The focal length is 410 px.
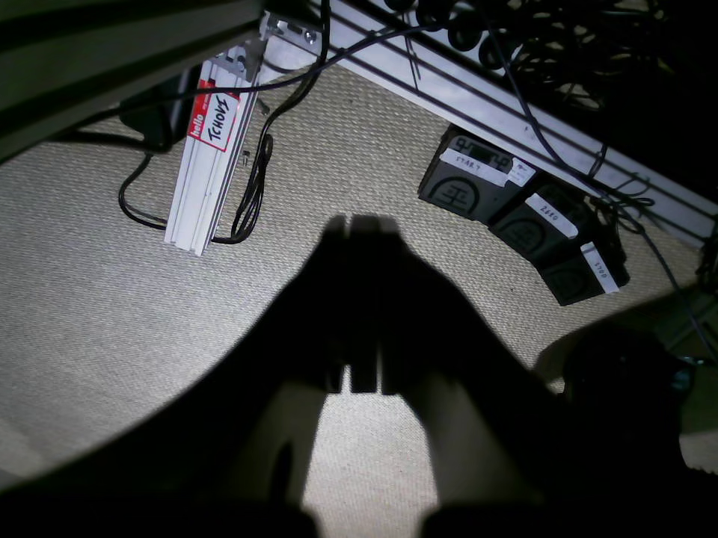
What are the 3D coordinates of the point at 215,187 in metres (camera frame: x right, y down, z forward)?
(-0.196, -0.113, 0.572)

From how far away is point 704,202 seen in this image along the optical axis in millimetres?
518

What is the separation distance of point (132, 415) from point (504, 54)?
1.08 meters

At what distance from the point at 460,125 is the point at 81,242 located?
662 mm

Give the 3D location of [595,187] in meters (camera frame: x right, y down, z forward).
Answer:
(0.310, -0.107, 0.525)

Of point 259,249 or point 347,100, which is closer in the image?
point 347,100

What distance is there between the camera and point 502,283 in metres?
0.71

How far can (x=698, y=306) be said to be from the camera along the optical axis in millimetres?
651

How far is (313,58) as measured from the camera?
1.540 feet

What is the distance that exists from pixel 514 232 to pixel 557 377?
39.9cm

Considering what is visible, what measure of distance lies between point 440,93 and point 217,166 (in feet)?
0.99

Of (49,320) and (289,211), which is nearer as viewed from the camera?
(289,211)

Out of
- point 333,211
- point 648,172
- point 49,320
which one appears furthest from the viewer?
point 49,320

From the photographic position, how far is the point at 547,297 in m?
0.72

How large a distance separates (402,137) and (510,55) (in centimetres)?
17.1

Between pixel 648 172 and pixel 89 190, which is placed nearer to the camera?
pixel 648 172

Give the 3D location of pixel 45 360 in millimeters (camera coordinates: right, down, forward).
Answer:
(-683, 200, 913)

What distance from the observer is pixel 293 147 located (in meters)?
0.60

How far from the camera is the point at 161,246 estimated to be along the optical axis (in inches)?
28.25

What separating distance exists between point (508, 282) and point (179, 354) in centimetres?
67.8

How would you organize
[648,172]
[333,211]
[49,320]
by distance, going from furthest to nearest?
[49,320]
[333,211]
[648,172]

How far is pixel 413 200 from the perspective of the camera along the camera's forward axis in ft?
2.07

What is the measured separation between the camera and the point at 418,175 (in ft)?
1.99
